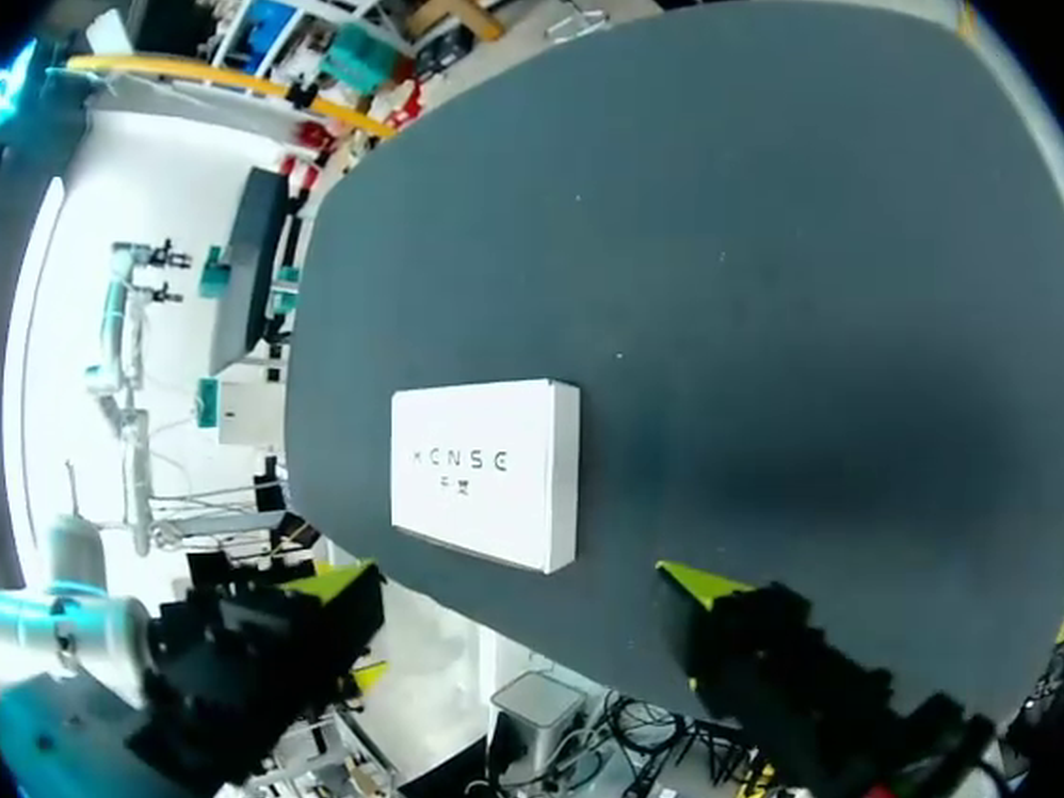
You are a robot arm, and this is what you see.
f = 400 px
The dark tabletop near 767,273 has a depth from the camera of 219 mm.
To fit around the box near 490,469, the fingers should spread 149 mm.
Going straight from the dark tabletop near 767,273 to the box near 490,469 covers 264 mm.
